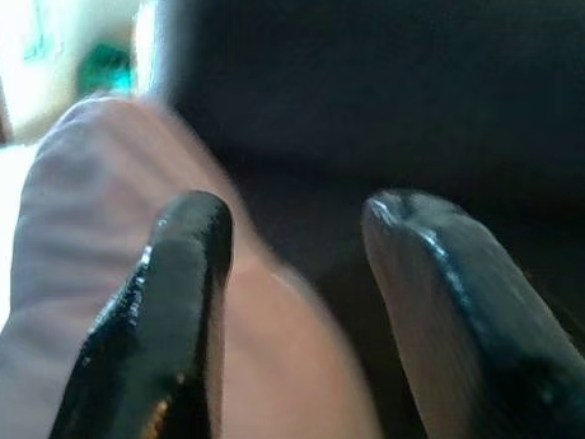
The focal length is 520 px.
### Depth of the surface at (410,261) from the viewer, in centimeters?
About 7.9 centimeters.

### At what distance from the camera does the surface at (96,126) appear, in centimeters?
About 24.3 centimeters.

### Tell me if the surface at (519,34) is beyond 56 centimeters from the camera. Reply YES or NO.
NO.

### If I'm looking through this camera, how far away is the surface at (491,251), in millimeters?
About 71 millimeters.

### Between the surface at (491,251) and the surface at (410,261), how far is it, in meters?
About 0.012 meters.

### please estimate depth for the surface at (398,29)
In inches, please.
About 15.7 inches.

